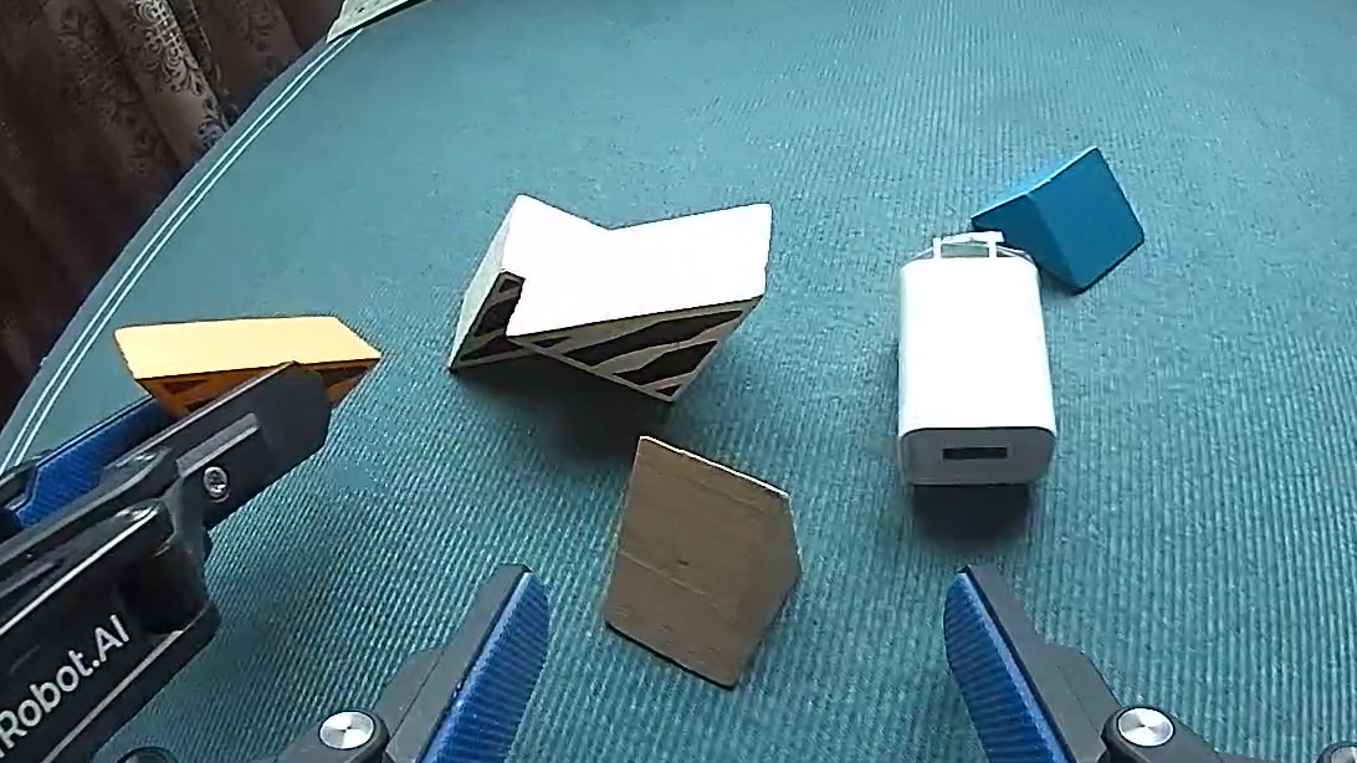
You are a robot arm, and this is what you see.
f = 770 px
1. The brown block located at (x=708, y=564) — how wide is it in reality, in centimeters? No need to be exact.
3
